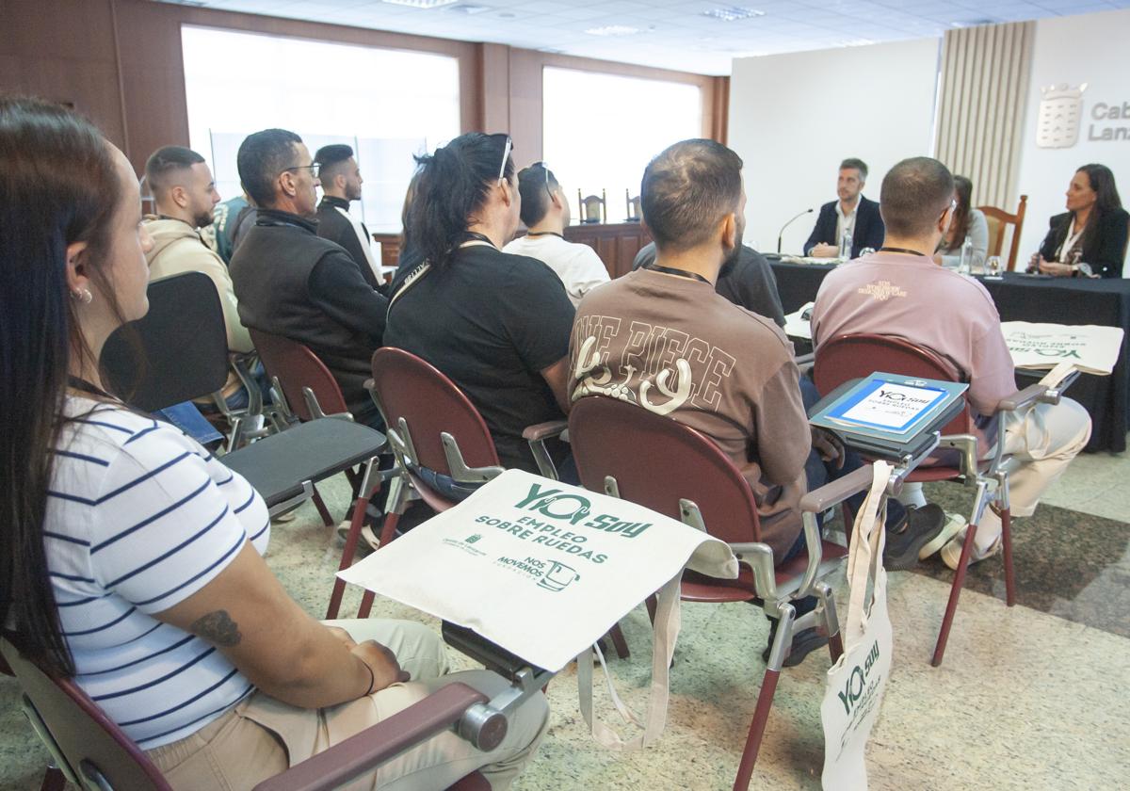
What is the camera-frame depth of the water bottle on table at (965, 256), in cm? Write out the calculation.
Opposite edges: (968, 235), (964, 272)
Physical span across the line of sight ~ 18.5 cm
Span in pixels = sqrt((968 - 964)**2 + (272 - 235)**2) = 37 px
Focal length ~ 790 px
Distance = focal length * physical span / span in pixels = 790 * 18.5 / 37 = 395.0 cm
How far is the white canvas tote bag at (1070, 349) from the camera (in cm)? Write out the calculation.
Opposite edges: (1004, 342), (1120, 351)
Physical span across the line of sight ~ 32.0 cm
Span in pixels = sqrt((1120 - 1004)**2 + (351 - 342)**2) = 116 px
Distance = focal length * physical span / span in pixels = 790 * 32.0 / 116 = 217.9 cm
